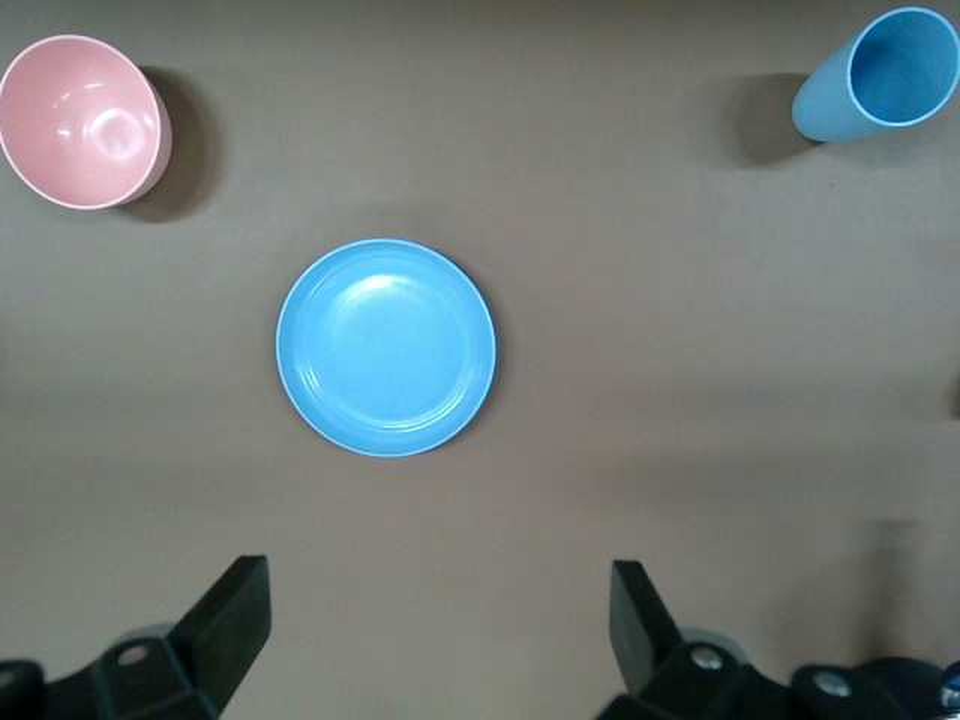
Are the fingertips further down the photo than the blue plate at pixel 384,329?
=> yes
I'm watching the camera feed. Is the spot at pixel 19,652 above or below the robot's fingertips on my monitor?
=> below
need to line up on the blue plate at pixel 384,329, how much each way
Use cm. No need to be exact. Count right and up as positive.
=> (-8, 5)
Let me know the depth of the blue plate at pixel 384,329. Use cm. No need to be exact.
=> 54
